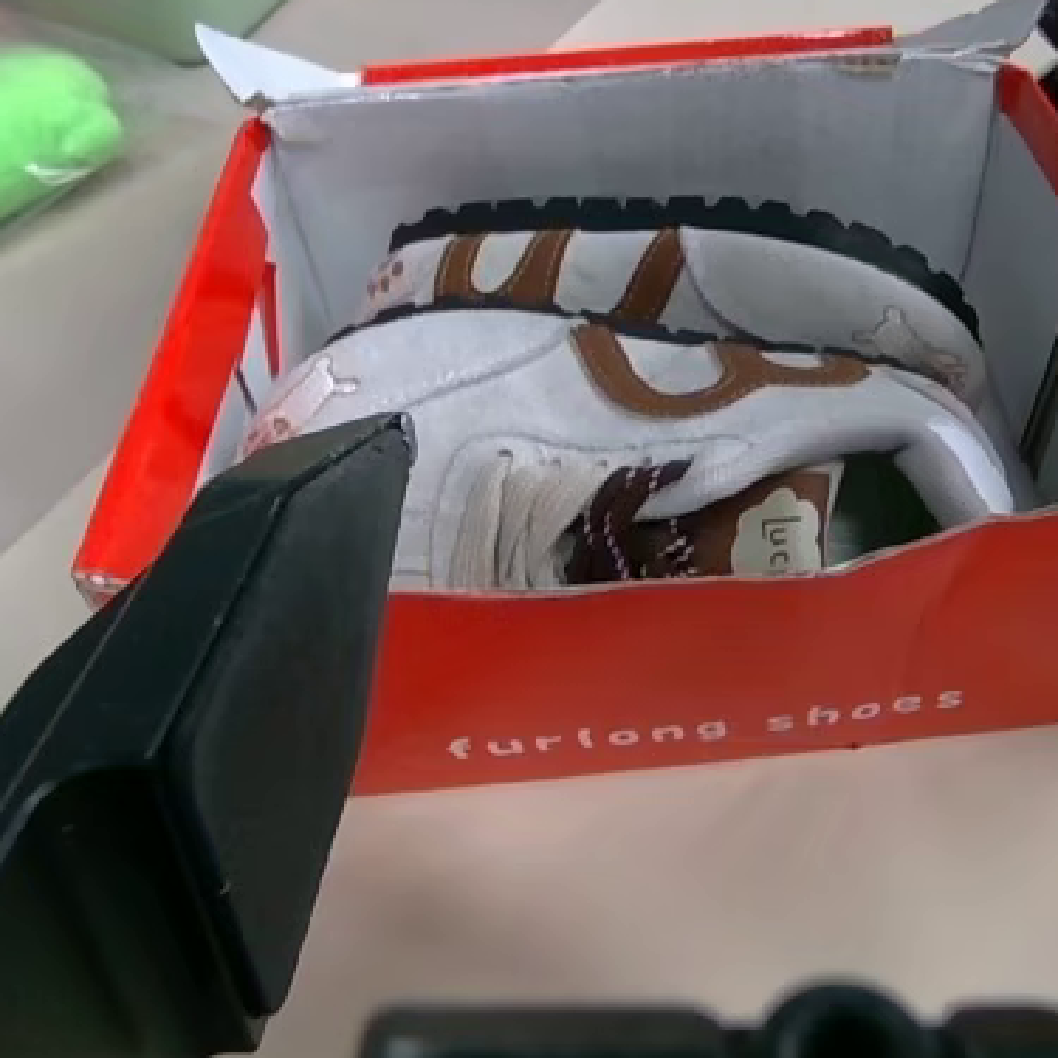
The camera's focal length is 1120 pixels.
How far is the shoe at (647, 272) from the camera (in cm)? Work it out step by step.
True size ≈ 14.0 cm
Edges: (393, 235), (974, 321)
Size in pixels = √((974 - 393)² + (321 - 235)²) = 587 px
Depth = focal length × true size / size in pixels = 1120 × 14.0 / 587 = 26.7 cm
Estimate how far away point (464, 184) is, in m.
0.284
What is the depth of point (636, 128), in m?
0.278
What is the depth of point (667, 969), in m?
0.199
